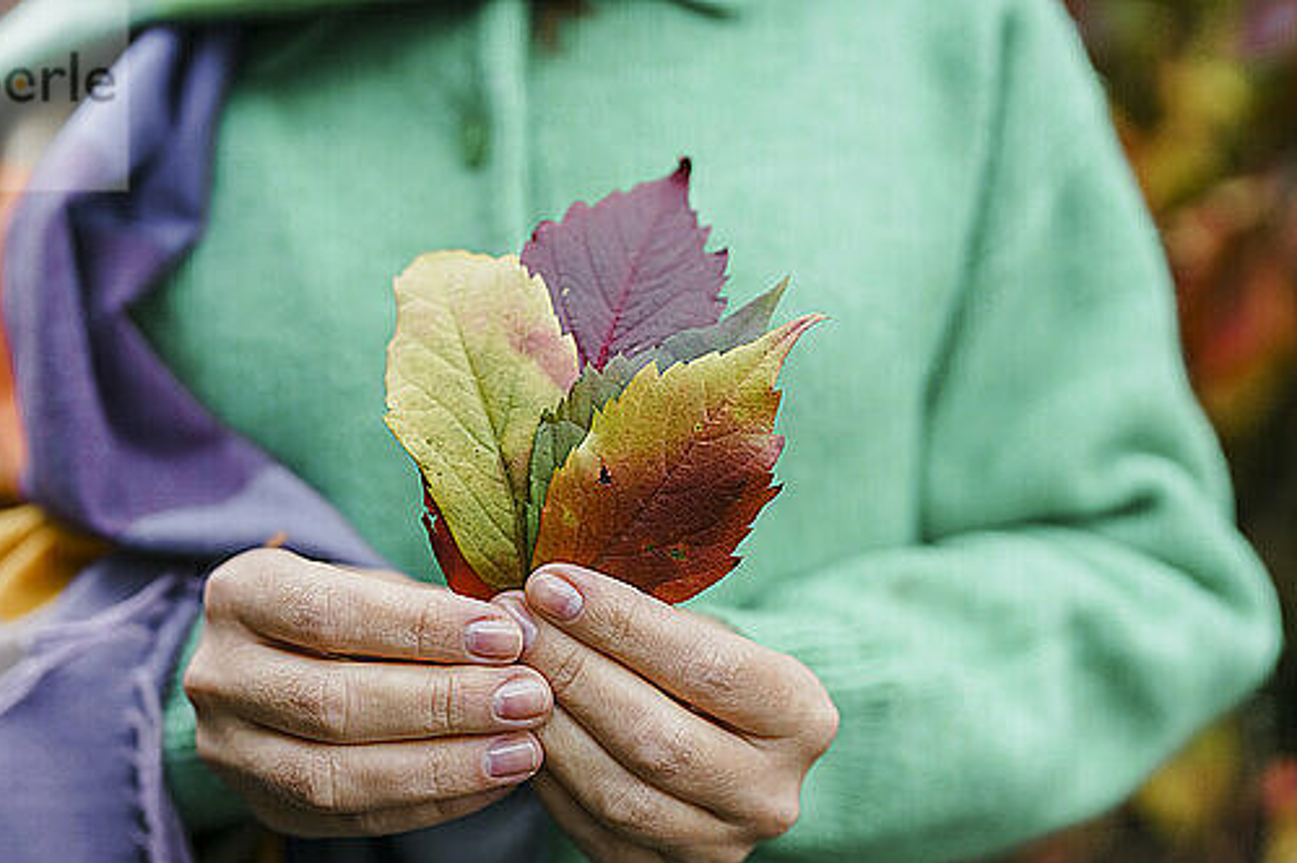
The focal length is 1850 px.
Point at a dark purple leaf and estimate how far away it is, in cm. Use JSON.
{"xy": [630, 269], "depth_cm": 41.8}
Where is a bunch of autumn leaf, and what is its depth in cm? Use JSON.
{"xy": [591, 399], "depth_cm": 41.3}
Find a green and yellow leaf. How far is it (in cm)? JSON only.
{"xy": [476, 396], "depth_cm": 42.1}
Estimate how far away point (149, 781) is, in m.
0.572
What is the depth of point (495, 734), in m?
0.458
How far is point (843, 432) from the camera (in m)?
0.598
